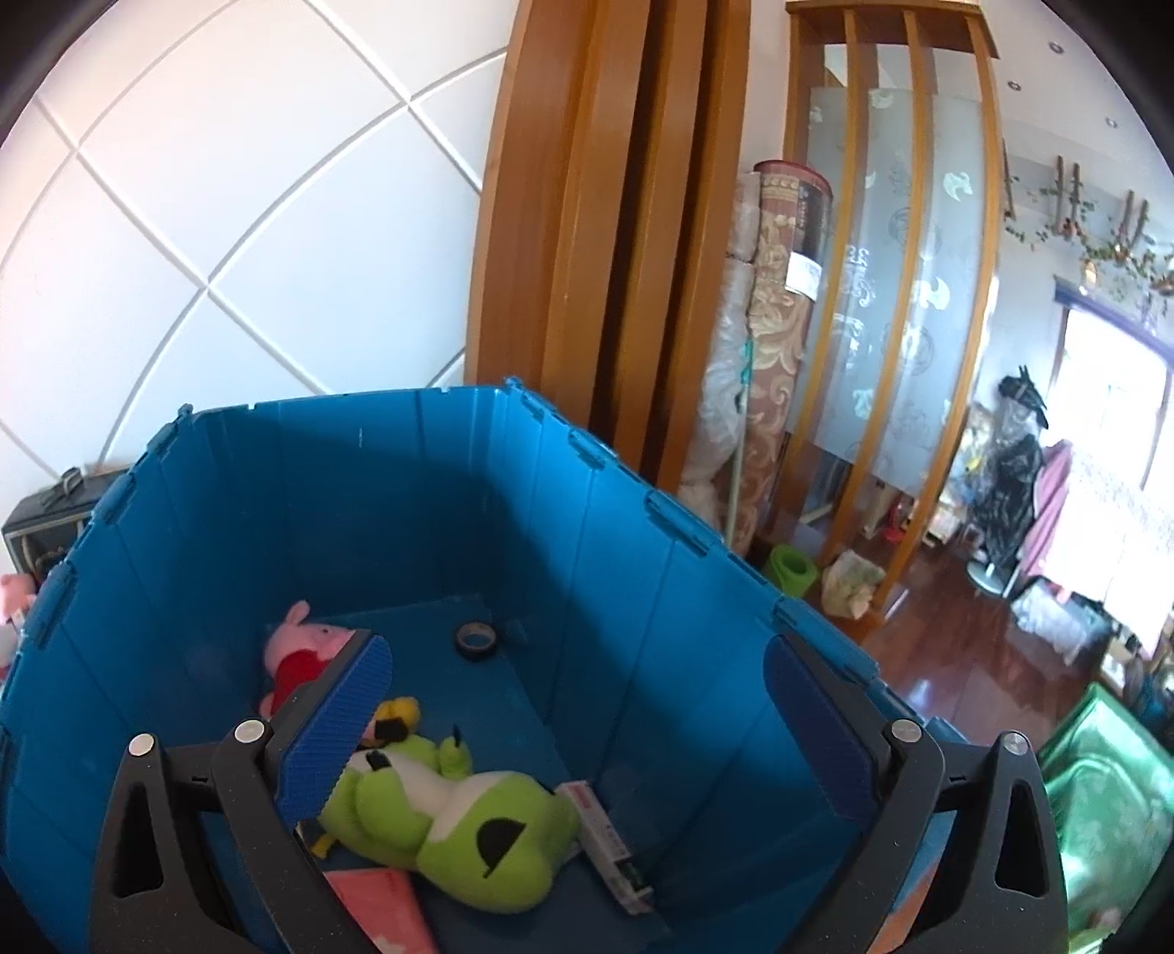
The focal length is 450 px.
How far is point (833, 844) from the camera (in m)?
0.14
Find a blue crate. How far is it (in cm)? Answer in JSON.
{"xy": [624, 588], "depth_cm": 31.3}
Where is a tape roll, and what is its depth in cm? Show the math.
Location: (478, 639)
Edge pixels: (453, 641), (500, 641)
Size in pixels = 500 - 453 = 47 px
Physical size ~ 5.7 cm
Depth = focal length * physical size / size in pixels = 450 * 5.7 / 47 = 54.6 cm
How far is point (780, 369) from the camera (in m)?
0.96
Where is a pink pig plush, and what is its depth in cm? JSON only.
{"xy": [301, 654], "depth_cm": 37.8}
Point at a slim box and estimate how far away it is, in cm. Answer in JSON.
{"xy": [606, 845], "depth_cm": 31.0}
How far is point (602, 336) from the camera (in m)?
0.76
